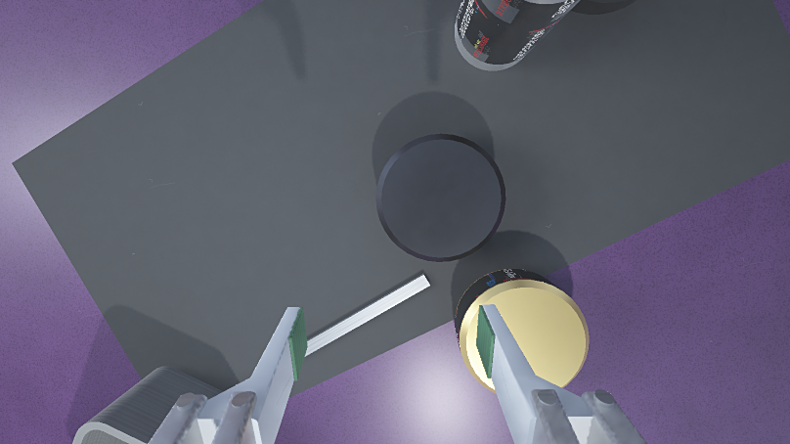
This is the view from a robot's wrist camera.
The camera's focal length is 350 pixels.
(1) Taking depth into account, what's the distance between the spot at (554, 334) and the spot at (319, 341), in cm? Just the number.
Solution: 17.2
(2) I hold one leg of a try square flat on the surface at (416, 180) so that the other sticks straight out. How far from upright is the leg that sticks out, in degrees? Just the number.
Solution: 0
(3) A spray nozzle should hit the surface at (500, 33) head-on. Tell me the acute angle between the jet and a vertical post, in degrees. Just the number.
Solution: 90
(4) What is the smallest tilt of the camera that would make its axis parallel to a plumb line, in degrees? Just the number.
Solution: 8
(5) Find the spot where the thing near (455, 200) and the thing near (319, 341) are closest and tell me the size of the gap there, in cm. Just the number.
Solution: 1.8
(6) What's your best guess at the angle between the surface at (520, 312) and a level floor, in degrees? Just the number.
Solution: 0
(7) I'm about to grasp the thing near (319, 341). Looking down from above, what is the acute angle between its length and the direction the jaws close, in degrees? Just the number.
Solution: 31
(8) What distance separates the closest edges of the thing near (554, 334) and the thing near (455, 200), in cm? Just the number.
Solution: 2.6
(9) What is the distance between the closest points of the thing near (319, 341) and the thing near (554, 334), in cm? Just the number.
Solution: 2.5
